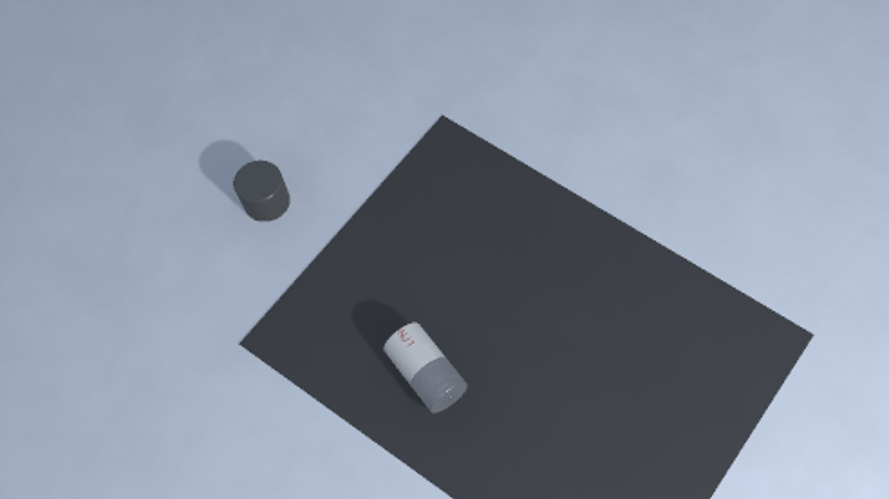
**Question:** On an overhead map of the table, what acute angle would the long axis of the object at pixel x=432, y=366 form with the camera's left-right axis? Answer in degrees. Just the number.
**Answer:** 54

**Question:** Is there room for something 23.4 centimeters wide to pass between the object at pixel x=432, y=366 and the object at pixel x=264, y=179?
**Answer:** No.

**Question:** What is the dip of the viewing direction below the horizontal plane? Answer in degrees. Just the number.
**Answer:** 61

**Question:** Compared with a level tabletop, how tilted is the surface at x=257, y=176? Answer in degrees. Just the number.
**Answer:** 0

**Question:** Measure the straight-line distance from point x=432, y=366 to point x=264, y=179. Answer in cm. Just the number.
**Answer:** 21.1

